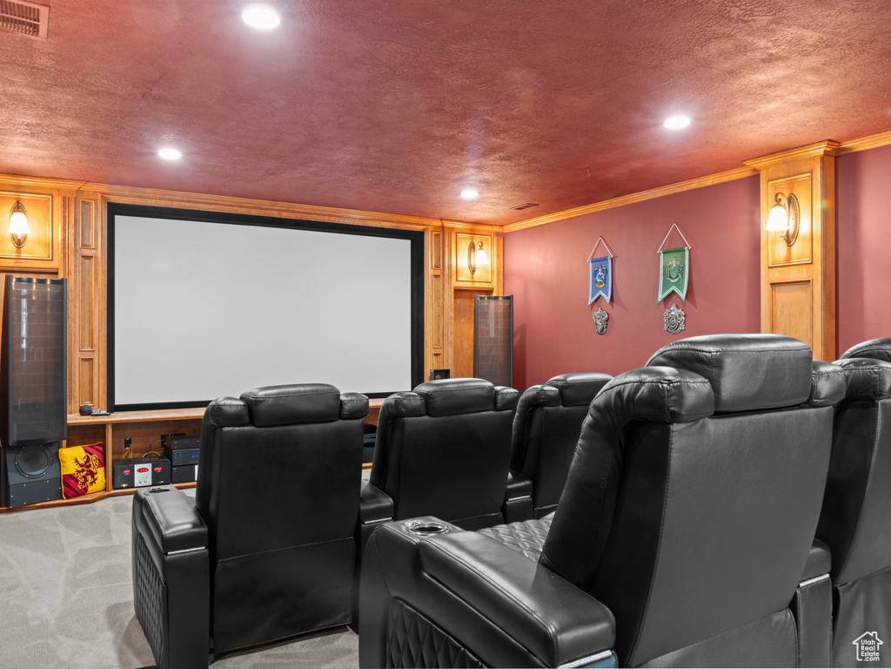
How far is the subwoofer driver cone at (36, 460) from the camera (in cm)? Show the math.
Edge pixels: (15, 461), (52, 461)
True size ≈ 28.3 cm
Apparent size = 52 − 15 = 37 px
Focal length ≈ 620 px
Distance = focal length × true size / apparent size = 620 × 28.3 / 37 = 474.2 cm
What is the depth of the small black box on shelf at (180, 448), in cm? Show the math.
Edge pixels: (164, 450), (199, 450)
True size ≈ 30.2 cm
Apparent size = 199 − 164 = 35 px
Distance = focal length × true size / apparent size = 620 × 30.2 / 35 = 535.0 cm
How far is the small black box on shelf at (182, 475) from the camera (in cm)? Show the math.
Edge pixels: (171, 475), (197, 473)
True size ≈ 22.5 cm
Apparent size = √((197 − 171)² + (475 − 473)²) = 26 px
Distance = focal length × true size / apparent size = 620 × 22.5 / 26 = 536.5 cm
